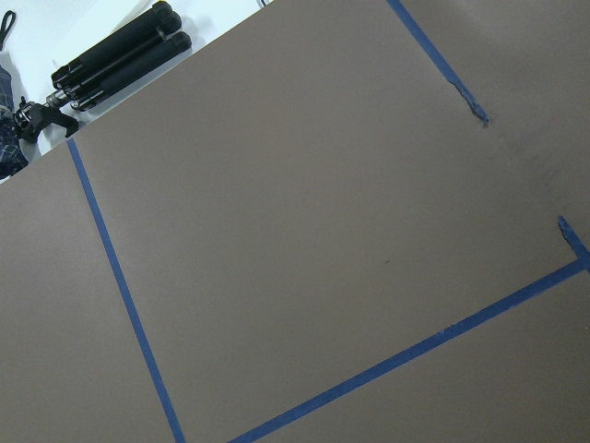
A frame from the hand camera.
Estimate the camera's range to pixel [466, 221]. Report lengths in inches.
15.3

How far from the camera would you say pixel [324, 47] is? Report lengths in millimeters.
461

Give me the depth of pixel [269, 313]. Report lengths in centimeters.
41.9

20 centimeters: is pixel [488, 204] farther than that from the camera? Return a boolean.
True

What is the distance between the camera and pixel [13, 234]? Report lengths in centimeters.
52.1

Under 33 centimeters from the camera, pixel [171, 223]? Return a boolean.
False

